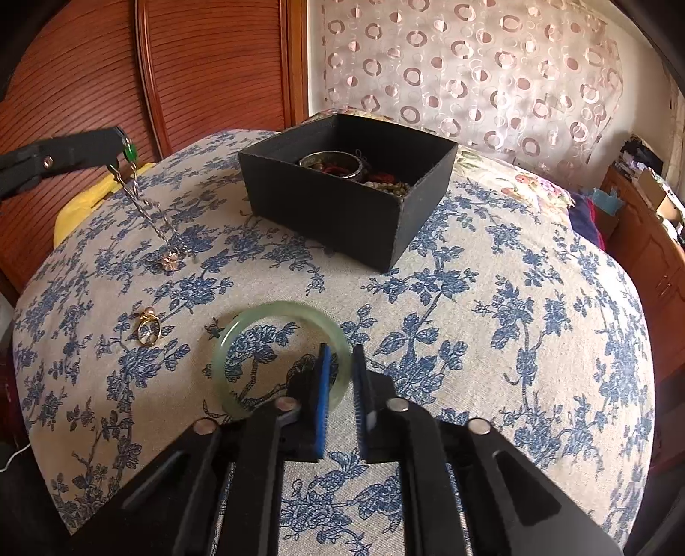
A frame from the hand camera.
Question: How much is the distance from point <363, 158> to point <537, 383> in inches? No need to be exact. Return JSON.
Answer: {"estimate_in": 9}

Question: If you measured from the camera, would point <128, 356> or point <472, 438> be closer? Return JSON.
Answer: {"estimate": "point <472, 438>"}

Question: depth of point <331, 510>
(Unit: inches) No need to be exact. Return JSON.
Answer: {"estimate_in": 3}

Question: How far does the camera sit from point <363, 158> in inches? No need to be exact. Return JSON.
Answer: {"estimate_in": 9}

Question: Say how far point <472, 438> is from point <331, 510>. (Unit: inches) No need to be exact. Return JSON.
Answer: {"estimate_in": 3}

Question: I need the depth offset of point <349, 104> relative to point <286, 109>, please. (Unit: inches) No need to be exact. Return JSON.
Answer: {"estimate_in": 27}

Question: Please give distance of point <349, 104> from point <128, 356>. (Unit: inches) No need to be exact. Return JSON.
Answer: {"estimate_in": 90}

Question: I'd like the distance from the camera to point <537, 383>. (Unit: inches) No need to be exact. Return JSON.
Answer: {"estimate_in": 5}

